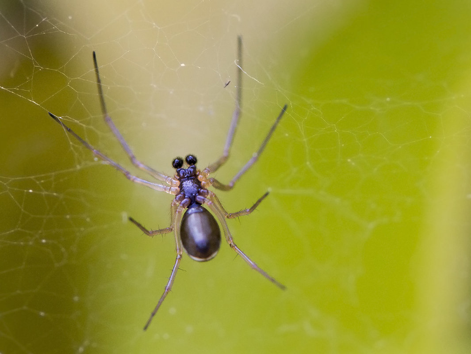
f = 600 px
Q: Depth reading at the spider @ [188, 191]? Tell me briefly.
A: From the viewpoint of this photo, the spider @ [188, 191] is 1.0 inches away.
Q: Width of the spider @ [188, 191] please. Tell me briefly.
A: The breadth of the spider @ [188, 191] is about 0.3 inches.
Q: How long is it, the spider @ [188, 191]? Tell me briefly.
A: Physically, the spider @ [188, 191] is about 0.5 inches in length.
